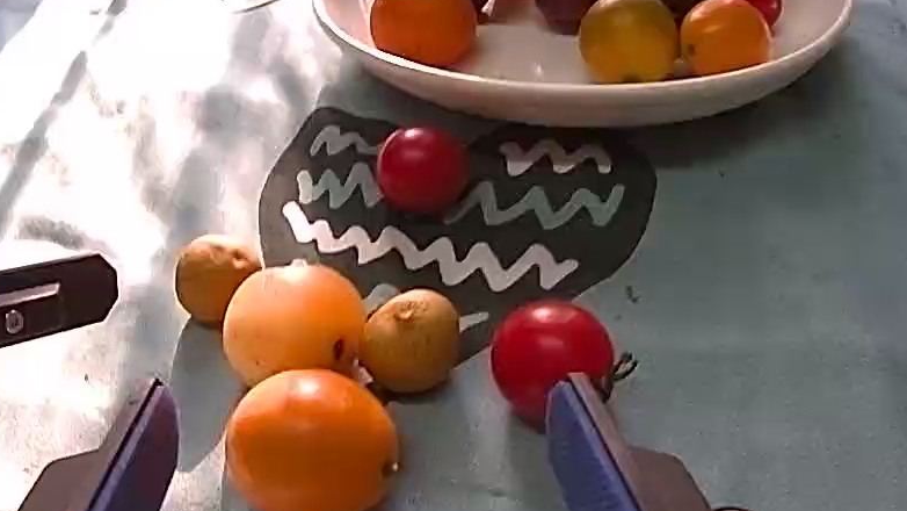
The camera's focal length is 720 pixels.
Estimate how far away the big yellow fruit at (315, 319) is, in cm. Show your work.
Actual span ≈ 3.9 cm
Opposite edges: (222, 327), (367, 316)
Span in the image = √((367 − 222)² + (327 − 316)²) = 145 px
Distance from the camera = focal length × actual span ÷ span in the image = 720 × 3.9 ÷ 145 = 19.4 cm
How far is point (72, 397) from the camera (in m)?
0.21
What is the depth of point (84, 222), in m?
0.28
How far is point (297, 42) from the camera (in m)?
0.36
